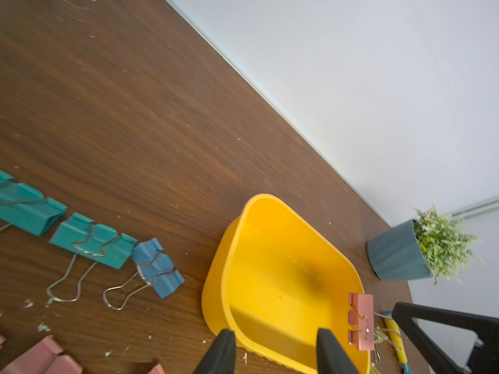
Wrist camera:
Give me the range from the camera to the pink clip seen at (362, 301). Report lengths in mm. 229
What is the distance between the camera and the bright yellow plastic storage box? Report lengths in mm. 327
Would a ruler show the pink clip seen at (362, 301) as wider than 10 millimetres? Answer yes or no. Yes
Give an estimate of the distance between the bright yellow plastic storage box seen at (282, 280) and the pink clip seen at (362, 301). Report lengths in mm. 126
